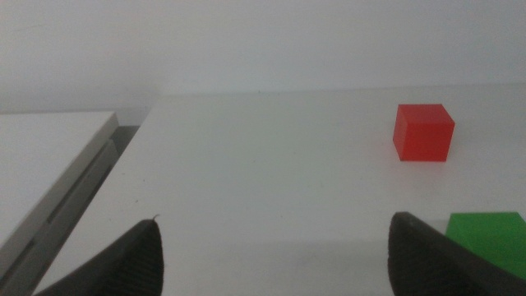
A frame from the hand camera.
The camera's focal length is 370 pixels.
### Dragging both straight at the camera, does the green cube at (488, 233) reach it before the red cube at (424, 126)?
yes

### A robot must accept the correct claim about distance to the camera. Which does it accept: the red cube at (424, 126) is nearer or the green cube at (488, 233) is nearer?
the green cube is nearer

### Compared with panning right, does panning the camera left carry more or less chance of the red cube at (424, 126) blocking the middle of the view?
less

